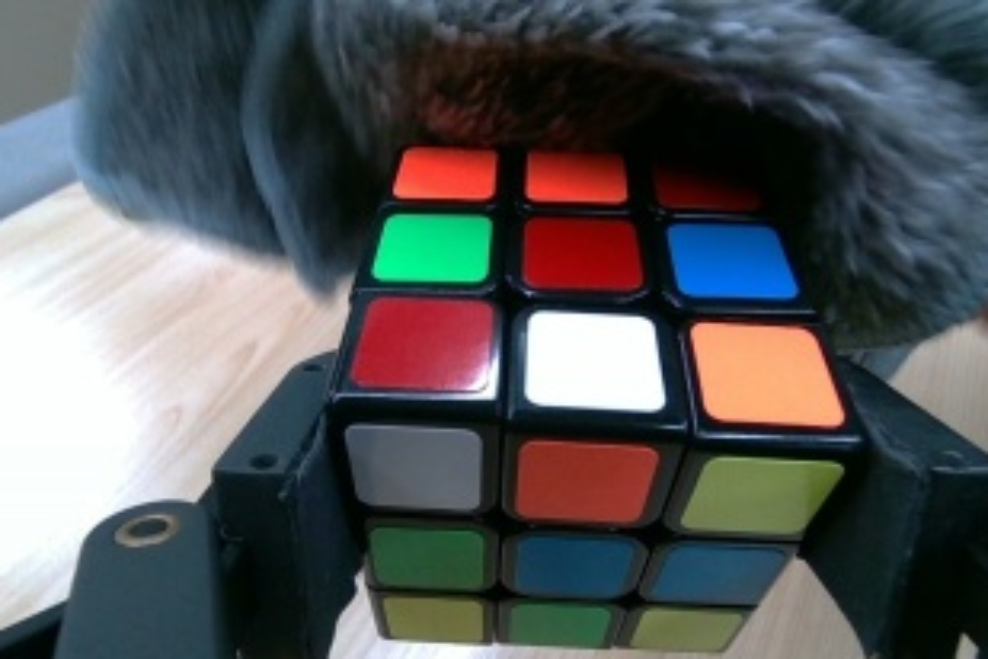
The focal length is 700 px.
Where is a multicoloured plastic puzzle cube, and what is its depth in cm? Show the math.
Position in the image: (596, 430)
Edges: (334, 390), (848, 411)
Size in the image = √((848 − 334)² + (411 − 390)²) = 514 px
Actual size ≈ 5.8 cm
Distance from the camera = focal length × actual size ÷ size in the image = 700 × 5.8 ÷ 514 = 7.9 cm
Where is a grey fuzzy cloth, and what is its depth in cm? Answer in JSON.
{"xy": [890, 103], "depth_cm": 9.8}
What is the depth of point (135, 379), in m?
0.328
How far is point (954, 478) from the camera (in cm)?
6.8
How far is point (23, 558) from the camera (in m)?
0.257
